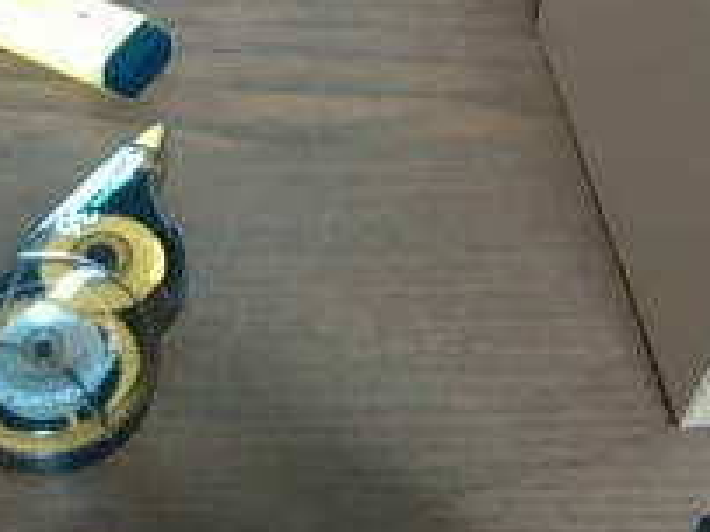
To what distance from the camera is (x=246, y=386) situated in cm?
25.4

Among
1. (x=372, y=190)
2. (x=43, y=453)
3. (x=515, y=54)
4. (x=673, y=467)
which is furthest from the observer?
(x=515, y=54)

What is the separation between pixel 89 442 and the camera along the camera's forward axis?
235 millimetres

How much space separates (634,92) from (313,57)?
0.095 m

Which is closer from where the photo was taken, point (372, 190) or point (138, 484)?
point (138, 484)

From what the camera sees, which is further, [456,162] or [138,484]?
[456,162]

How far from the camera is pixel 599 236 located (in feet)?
0.955

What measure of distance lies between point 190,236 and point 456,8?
0.117m

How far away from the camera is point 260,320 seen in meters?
0.265

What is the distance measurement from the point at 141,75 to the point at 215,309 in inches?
3.11

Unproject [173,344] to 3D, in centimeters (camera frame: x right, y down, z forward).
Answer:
(-4.2, 1.8, 25.8)

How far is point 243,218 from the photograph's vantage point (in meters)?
0.284

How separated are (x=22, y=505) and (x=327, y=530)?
0.062 meters

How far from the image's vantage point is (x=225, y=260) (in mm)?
275

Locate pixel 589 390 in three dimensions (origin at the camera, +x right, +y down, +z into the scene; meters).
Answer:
(0.049, 0.026, 0.262)

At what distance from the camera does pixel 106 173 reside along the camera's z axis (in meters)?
0.274

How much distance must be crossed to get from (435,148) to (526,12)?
6.6 cm

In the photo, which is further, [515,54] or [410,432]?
[515,54]

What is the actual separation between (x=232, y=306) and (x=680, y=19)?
0.114m

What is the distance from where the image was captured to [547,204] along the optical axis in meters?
0.296

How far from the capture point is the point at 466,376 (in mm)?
261

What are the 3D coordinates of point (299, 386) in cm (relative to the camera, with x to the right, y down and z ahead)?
(-1.3, 2.6, 25.5)

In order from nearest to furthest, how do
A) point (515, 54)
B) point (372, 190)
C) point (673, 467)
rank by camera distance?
point (673, 467)
point (372, 190)
point (515, 54)
